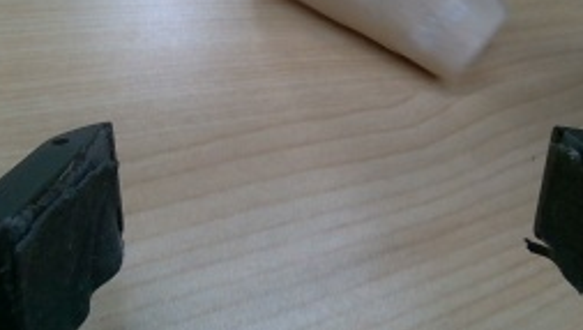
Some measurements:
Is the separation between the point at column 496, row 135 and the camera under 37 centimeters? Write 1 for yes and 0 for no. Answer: 1
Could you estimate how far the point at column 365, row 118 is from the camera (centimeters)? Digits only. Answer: 16.6
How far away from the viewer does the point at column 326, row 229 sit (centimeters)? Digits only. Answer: 13.5
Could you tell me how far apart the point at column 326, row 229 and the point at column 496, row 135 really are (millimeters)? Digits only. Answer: 81
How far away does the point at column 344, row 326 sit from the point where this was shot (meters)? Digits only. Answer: 0.120
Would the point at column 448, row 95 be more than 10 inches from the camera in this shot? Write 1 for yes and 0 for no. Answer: 0
